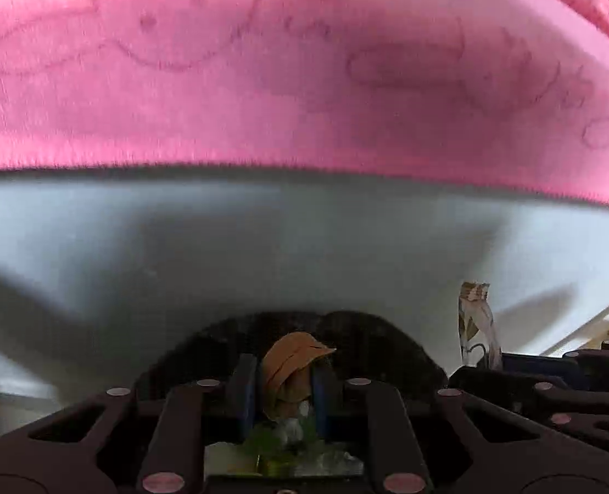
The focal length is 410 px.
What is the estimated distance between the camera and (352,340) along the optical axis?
0.364m

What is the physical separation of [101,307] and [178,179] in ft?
0.571

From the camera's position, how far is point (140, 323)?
0.365 metres

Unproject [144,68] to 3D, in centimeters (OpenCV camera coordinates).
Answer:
(-5.9, -6.7, 13.4)

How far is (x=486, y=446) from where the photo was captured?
6.6 centimetres

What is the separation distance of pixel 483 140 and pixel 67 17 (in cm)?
18.5

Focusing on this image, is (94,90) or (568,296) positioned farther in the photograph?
(568,296)

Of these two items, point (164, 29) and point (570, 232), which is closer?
point (164, 29)

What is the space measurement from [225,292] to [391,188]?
162mm

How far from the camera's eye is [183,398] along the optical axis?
0.089m

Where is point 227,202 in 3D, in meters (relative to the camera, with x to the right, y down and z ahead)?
(-0.050, -0.029, 0.260)

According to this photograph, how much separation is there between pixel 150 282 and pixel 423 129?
0.796ft

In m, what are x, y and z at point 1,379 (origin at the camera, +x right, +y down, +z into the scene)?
(-0.446, 0.191, 0.459)

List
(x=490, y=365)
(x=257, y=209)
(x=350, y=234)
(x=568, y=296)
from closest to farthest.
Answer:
(x=490, y=365)
(x=257, y=209)
(x=350, y=234)
(x=568, y=296)

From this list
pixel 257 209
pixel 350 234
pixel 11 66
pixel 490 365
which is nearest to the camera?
pixel 11 66

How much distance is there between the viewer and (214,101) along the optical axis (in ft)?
0.494

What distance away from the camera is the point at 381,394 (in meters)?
0.095

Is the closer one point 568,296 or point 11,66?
point 11,66

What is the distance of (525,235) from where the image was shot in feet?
1.081

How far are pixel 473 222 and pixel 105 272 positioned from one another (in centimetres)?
29.4

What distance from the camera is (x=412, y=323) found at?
16.81 inches

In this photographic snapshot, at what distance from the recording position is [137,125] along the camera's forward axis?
0.498 ft
